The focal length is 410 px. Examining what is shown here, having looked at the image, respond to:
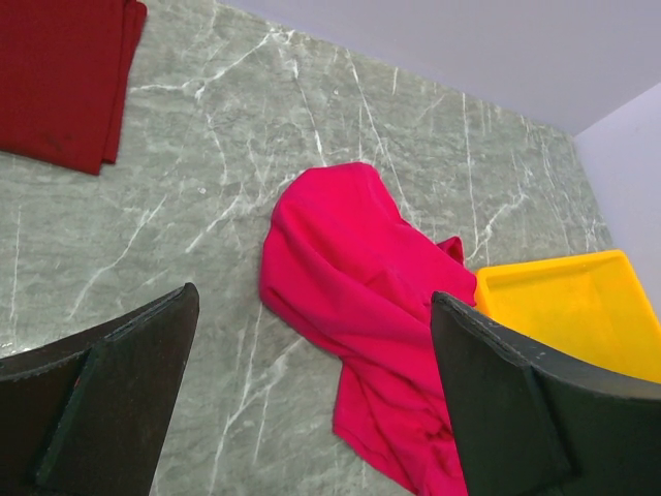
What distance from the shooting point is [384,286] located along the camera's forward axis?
1.203 ft

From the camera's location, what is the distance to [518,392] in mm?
80

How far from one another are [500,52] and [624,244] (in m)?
0.46

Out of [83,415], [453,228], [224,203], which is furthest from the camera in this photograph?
[453,228]

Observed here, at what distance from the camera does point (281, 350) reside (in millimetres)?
367

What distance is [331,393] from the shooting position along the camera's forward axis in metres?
0.37

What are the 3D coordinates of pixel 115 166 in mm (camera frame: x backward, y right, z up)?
(-356, -190, 74)

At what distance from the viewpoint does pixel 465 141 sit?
2.130 ft

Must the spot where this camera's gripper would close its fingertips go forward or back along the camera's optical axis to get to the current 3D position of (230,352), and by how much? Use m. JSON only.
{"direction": "forward", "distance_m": 0.195}

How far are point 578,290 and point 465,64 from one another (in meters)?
0.41

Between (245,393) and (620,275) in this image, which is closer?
(245,393)

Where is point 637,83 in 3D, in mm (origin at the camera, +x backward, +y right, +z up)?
(-752, 581, 315)

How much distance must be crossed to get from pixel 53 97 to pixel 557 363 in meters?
0.40

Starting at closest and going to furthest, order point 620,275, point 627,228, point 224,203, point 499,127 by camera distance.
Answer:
1. point 224,203
2. point 620,275
3. point 499,127
4. point 627,228

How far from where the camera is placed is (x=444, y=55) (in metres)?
0.63

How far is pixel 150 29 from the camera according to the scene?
430 mm

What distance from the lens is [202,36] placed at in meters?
0.46

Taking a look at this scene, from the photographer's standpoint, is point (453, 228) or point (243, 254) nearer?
point (243, 254)

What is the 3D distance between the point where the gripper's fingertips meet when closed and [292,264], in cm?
21.5

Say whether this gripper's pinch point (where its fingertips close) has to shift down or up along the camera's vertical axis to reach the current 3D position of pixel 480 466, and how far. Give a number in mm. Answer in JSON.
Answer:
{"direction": "down", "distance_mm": 36}

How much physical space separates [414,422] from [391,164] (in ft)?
1.05

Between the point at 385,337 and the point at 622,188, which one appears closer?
the point at 385,337

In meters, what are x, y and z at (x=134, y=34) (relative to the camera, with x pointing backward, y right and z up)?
(-0.407, -0.198, 0.220)

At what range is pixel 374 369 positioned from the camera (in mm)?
373

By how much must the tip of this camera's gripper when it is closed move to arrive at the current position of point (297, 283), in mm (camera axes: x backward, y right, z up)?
(-207, -21, -11)

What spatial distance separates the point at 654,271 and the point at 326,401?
72.0 cm

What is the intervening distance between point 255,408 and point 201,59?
37.3 cm
